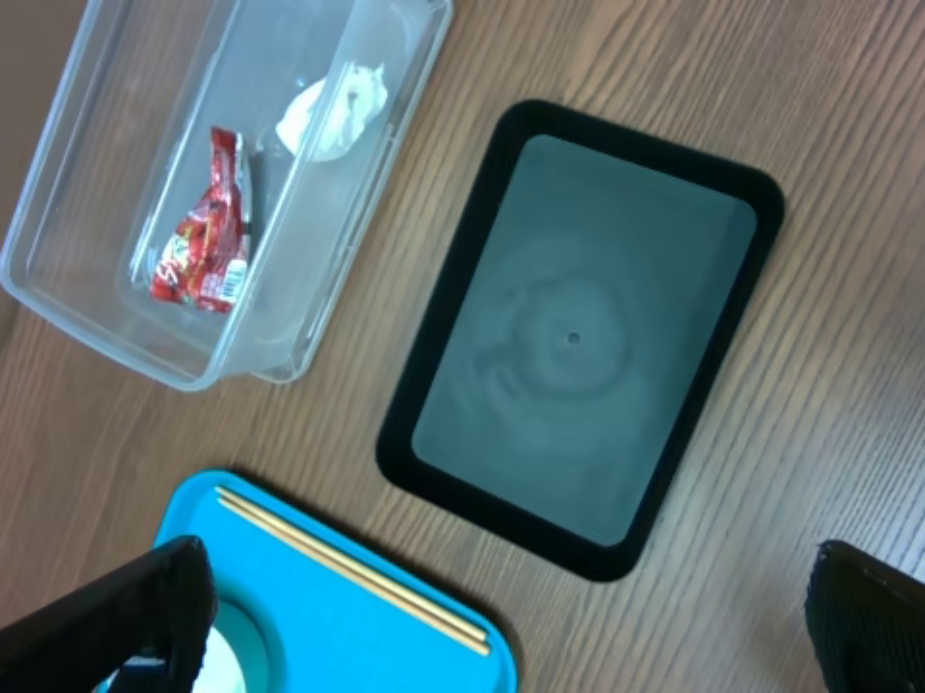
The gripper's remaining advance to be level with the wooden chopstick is 275 mm.
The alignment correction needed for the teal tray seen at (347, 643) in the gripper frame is 122 mm to the left and 331 mm down.
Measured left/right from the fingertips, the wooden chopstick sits 104 mm to the left.
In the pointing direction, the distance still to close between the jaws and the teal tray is 261 mm.
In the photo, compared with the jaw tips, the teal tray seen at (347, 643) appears lower.
